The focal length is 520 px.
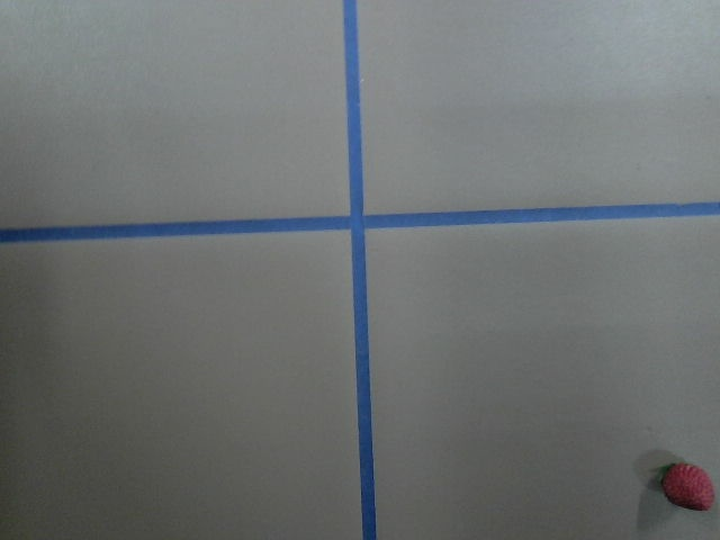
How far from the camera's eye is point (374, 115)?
0.373 metres

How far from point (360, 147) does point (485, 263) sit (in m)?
0.122

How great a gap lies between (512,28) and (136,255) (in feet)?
1.027

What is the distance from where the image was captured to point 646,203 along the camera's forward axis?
37.5 cm

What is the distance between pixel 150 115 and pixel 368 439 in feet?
0.914

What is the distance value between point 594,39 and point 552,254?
0.515 feet

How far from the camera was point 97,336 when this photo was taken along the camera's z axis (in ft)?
1.222

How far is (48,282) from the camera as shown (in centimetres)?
37.2

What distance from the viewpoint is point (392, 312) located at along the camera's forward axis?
1.227 feet

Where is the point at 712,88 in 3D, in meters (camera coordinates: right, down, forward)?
(0.254, -0.133, 0.375)

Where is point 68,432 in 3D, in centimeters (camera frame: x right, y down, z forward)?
(-20.9, 11.4, 37.3)

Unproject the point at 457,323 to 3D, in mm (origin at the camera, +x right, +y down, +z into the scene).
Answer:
(69, 36, 374)

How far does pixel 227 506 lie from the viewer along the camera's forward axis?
0.374m

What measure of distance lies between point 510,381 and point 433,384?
5.5cm

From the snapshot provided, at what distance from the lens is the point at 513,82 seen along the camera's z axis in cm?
37.4

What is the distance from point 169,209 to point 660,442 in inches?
15.39

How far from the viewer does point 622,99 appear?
375 mm

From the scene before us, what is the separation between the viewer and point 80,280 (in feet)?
1.220
